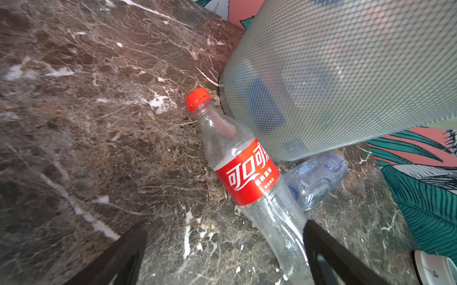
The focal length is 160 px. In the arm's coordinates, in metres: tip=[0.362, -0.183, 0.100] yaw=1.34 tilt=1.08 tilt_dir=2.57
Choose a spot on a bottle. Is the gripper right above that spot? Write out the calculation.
Bottle: at (248, 173)
Where the gripper would land: (175, 232)
Error right in the picture ≈ 0.049 m
Error up in the picture ≈ 0.048 m
Picture right, in the arm's axes = (cos(yaw), sin(yaw)) = (cos(1.34), sin(1.34)) = (0.229, 0.973)
Picture up, in the arm's axes = (-sin(yaw), cos(yaw)) = (-0.973, 0.229)
Move = error right · picture right + error up · picture up = 0.049 · (0.229, 0.973) + 0.048 · (-0.973, 0.229) = (-0.035, 0.059) m
New position = tip + move = (0.362, -0.183) + (-0.035, 0.059) = (0.327, -0.124) m
Length of the move = √((-0.035)² + 0.059²) = 0.069 m
Lined up (within 0.02 m)? 0.069 ≥ 0.02, so no
